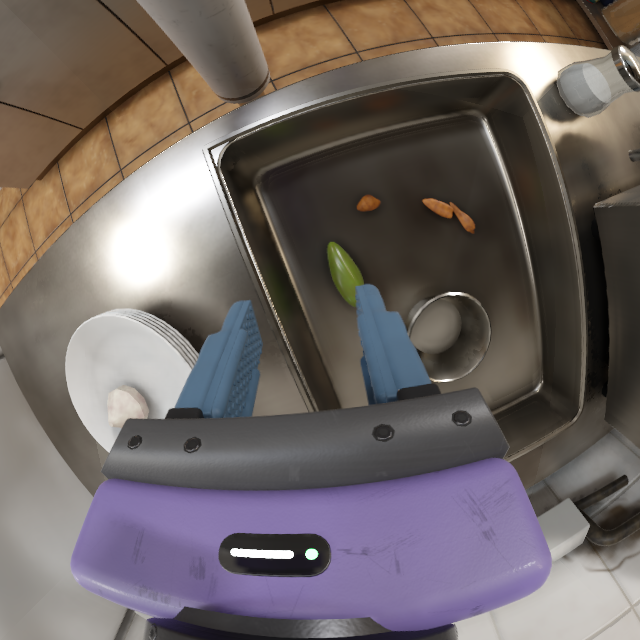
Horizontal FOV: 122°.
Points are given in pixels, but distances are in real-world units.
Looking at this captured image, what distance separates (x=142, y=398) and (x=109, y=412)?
3.9 cm

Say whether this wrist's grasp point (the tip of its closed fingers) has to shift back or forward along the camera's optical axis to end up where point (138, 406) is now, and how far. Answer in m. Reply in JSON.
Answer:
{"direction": "forward", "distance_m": 0.099}

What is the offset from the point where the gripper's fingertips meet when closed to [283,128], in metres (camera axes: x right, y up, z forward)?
(-0.019, 0.132, 0.026)

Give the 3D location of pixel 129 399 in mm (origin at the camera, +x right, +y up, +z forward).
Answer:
(-188, -79, 248)

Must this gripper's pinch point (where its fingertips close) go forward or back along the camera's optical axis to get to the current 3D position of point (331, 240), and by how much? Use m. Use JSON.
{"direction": "forward", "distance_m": 0.101}

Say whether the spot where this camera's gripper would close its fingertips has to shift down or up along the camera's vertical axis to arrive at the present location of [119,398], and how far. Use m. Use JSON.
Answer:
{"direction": "down", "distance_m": 0.080}

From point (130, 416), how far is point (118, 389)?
0.030 m

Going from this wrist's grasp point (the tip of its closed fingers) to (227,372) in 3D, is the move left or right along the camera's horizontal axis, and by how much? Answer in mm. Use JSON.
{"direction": "left", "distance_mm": 25}

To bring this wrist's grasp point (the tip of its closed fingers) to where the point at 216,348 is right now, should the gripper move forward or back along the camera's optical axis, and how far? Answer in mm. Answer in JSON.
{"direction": "back", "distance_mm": 42}

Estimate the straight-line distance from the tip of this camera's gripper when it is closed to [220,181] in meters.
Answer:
0.112

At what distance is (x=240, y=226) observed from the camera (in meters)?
0.188

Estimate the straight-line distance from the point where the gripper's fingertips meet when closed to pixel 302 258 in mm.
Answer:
118

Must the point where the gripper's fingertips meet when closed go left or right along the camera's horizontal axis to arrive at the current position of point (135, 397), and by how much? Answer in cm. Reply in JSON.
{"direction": "left", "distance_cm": 17.8}

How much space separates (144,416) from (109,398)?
0.042m

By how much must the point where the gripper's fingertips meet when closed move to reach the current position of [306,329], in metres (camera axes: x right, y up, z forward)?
(-0.005, -0.010, 0.114)

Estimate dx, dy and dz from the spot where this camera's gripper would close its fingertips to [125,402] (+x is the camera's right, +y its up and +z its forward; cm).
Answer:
(-18.5, -8.3, 9.1)

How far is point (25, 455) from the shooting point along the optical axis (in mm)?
310

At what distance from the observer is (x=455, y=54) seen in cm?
20.1

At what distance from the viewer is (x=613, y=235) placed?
0.199 m

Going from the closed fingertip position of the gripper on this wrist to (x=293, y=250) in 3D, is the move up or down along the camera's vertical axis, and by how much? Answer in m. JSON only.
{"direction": "up", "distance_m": 0.059}
